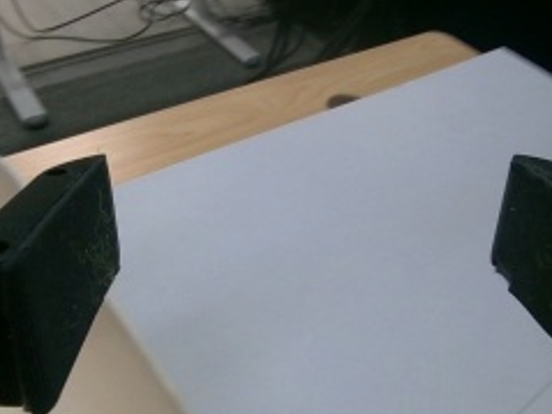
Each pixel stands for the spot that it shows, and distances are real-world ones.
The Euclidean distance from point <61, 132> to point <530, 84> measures 1359 mm.
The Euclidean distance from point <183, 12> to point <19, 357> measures 2353 mm.
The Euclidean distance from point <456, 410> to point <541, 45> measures 1343 mm.
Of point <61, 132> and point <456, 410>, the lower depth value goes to point <456, 410>.
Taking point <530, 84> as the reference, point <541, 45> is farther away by 751 mm.
